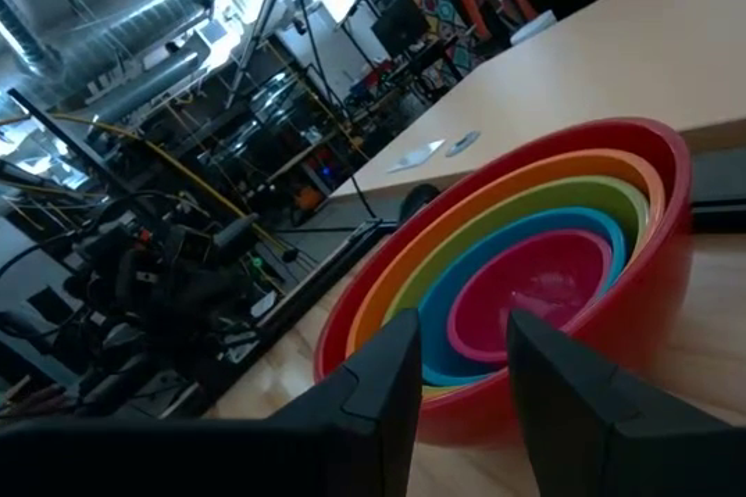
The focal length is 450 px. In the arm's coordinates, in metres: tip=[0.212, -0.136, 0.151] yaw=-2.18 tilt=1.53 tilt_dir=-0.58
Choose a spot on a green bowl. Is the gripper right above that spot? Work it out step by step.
Green bowl: at (604, 193)
Going straight down, the gripper lands: below the image
Offset right in the image ≈ 0.074 m
Offset up in the image ≈ 0.184 m
Image right, in the arm's axes = (cos(yaw), sin(yaw)) = (cos(-2.18), sin(-2.18)) = (-0.572, -0.820)
Image up, in the arm's axes = (-sin(yaw), cos(yaw)) = (0.820, -0.572)
Move = offset right × image right + offset up × image up = 0.074 × (-0.572, -0.820) + 0.184 × (0.820, -0.572) = (0.109, -0.166) m
New position = tip + move = (0.212, -0.136) + (0.109, -0.166) = (0.321, -0.302) m
Length of the move = √(0.109² + (-0.166)²) = 0.199 m
Lined up (within 0.02 m)? 0.199 ≥ 0.02, so no
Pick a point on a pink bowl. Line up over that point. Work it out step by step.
Pink bowl: at (546, 275)
Going straight down, the gripper lands: below the image
Offset right in the image ≈ 0.015 m
Offset up in the image ≈ 0.188 m
Image right, in the arm's axes = (cos(yaw), sin(yaw)) = (cos(-2.18), sin(-2.18)) = (-0.572, -0.820)
Image up, in the arm's axes = (-sin(yaw), cos(yaw)) = (0.820, -0.572)
Move = offset right × image right + offset up × image up = 0.015 × (-0.572, -0.820) + 0.188 × (0.820, -0.572) = (0.146, -0.120) m
New position = tip + move = (0.212, -0.136) + (0.146, -0.120) = (0.358, -0.256) m
Length of the move = √(0.146² + (-0.120)²) = 0.189 m
Already lined up (within 0.02 m)? 0.189 ≥ 0.02, so no
